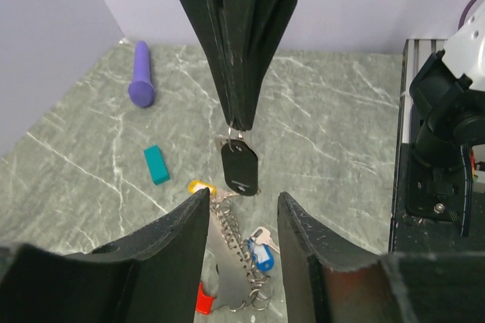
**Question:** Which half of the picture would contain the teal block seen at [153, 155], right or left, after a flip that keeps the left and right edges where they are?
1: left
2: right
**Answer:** 1

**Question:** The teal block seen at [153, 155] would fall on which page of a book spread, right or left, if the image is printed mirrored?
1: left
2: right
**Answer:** 2

